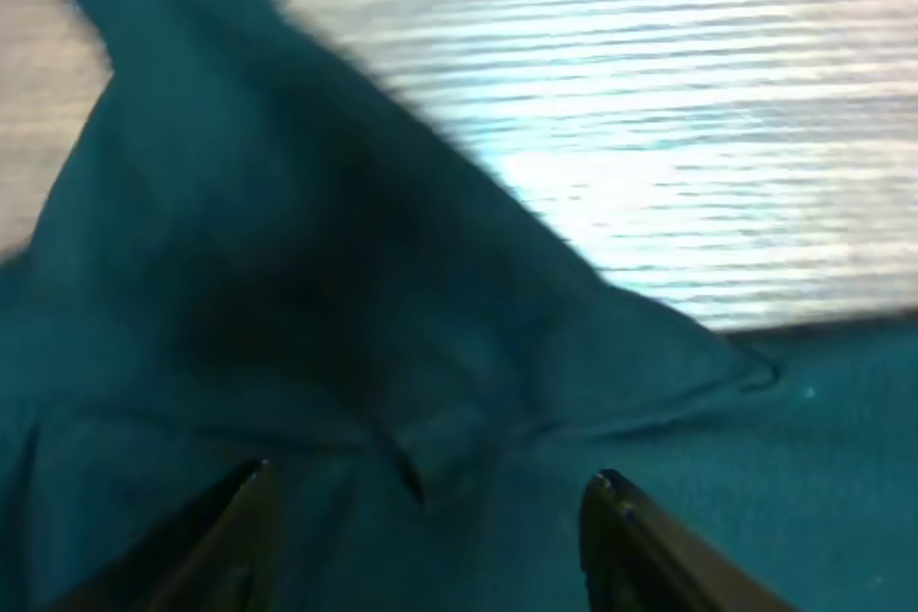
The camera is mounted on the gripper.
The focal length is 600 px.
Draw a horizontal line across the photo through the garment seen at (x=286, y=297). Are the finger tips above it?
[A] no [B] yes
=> A
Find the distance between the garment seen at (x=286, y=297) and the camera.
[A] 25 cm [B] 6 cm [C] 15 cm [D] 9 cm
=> C
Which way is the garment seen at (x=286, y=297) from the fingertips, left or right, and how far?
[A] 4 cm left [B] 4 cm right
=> A
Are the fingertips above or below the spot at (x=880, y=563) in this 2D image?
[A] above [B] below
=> A
